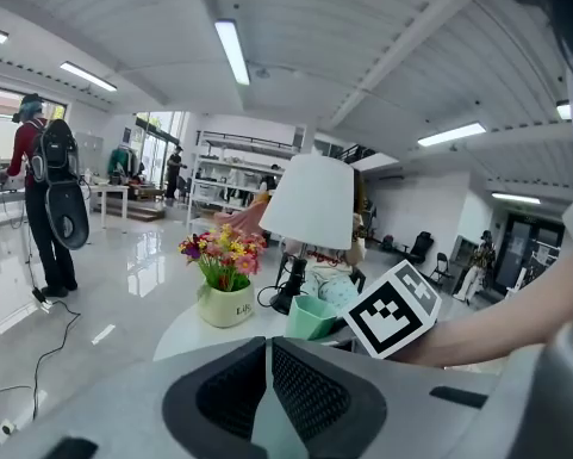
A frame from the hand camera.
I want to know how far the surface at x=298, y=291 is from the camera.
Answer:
~438 millimeters
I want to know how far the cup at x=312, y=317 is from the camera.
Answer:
~221 millimeters
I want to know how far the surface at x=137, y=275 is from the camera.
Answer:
~1357 millimeters
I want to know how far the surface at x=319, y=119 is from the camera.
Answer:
~3616 millimeters
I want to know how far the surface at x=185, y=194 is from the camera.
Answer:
~4179 millimeters
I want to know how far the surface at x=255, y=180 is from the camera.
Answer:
~3483 millimeters
